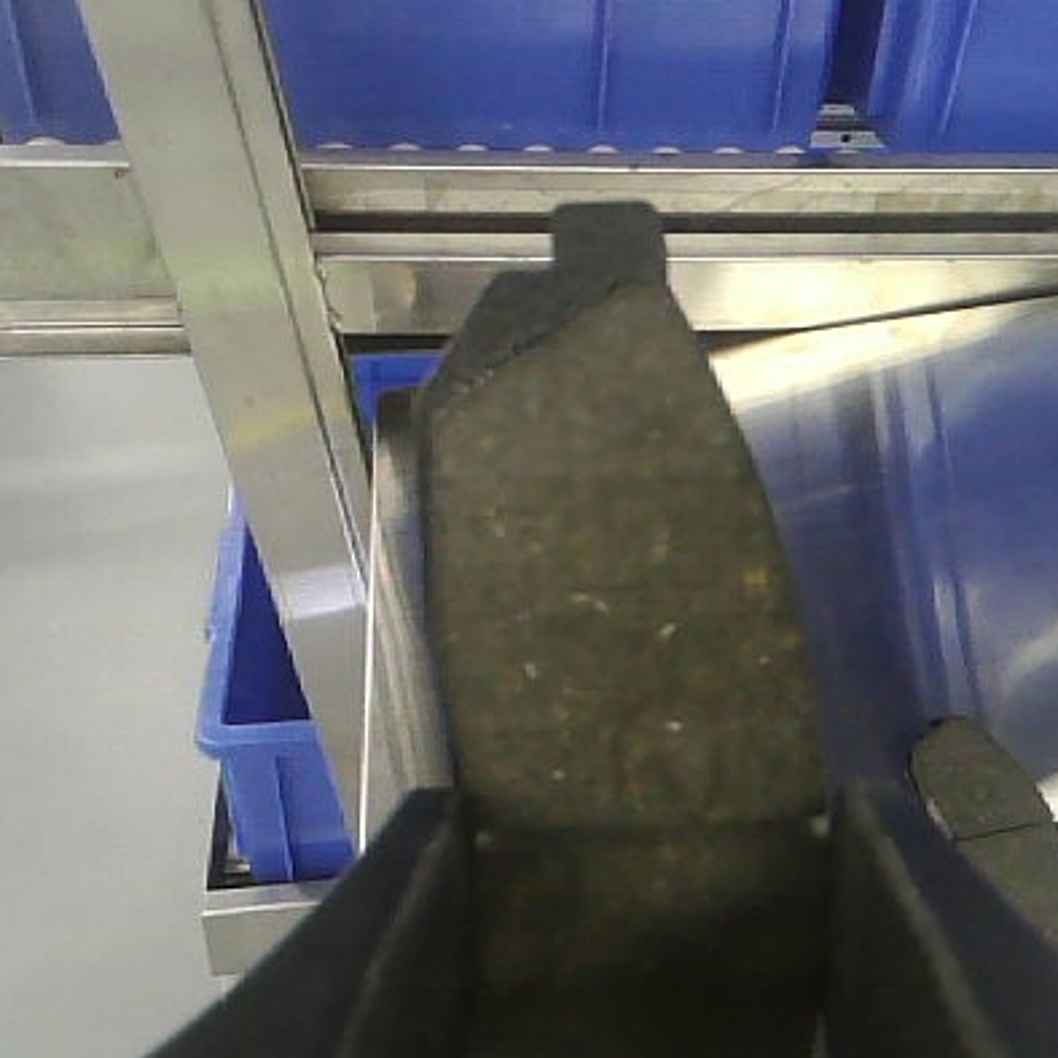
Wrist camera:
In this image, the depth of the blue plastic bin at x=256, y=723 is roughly 907 mm.
